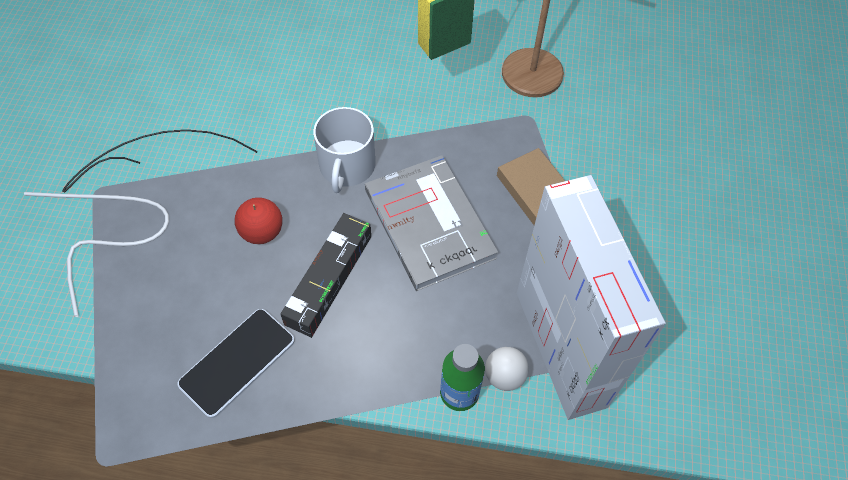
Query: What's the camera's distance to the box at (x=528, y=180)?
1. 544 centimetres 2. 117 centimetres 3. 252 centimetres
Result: 2
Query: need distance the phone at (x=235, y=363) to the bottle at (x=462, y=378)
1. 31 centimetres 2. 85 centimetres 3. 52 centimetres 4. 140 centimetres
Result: 1
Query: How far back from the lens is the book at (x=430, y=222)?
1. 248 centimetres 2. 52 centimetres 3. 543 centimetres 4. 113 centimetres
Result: 4
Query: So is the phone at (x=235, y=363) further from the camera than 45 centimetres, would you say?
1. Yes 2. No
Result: 1
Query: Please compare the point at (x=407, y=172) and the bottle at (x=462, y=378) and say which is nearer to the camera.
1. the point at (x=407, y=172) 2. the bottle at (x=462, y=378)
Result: 2
